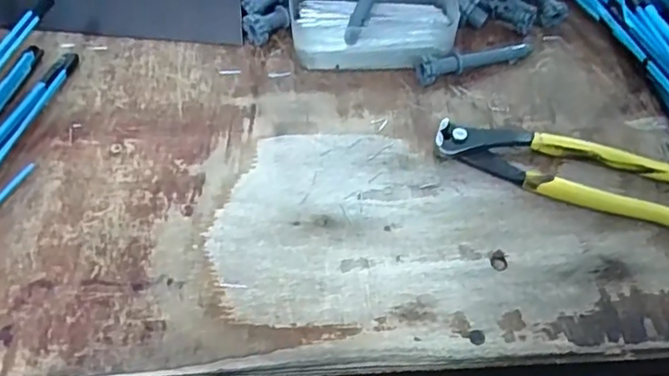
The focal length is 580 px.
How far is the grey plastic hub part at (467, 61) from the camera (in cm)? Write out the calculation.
Opposite edges: (416, 74), (531, 44)
Real size ~ 8.6 cm
Size in the image = sqrt((531 - 416)**2 + (74 - 44)**2) = 119 px
Depth = focal length * real size / size in the image = 580 * 8.6 / 119 = 41.9 cm
